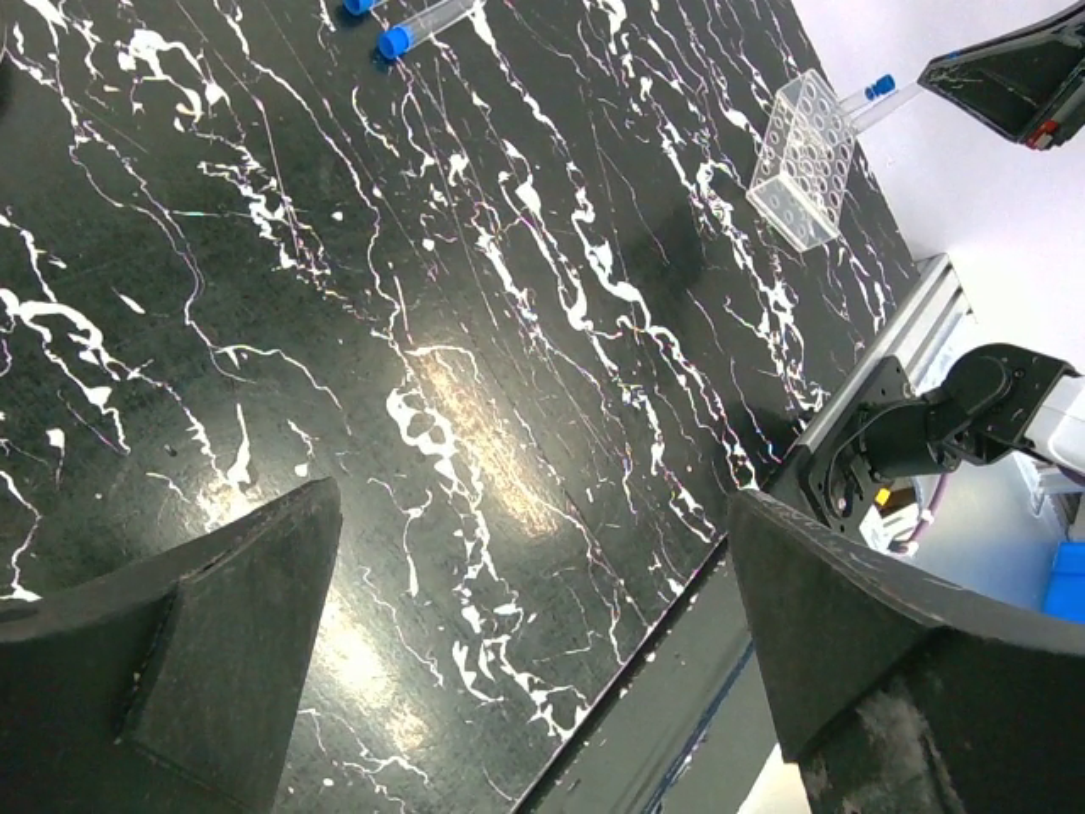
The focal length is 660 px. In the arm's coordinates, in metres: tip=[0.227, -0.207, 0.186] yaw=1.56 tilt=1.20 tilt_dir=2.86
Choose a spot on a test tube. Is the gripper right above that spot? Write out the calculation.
Test tube: pixel (416, 26)
Going straight down, the gripper lands at: (309, 534)
Offset right in the image ≈ 0.028 m
Offset up in the image ≈ 0.282 m
Image right, in the arm's axes = (cos(yaw), sin(yaw)) = (cos(1.56), sin(1.56)) = (0.011, 1.000)
Image up, in the arm's axes = (-sin(yaw), cos(yaw)) = (-1.000, 0.011)
Move = offset right × image right + offset up × image up = 0.028 × (0.011, 1.000) + 0.282 × (-1.000, 0.011) = (-0.282, 0.031) m
New position = tip + move = (0.227, -0.207) + (-0.282, 0.031) = (-0.055, -0.176) m
Length of the move = √((-0.282)² + 0.031²) = 0.284 m
Lined up (within 0.02 m)? 0.284 ≥ 0.02, so no
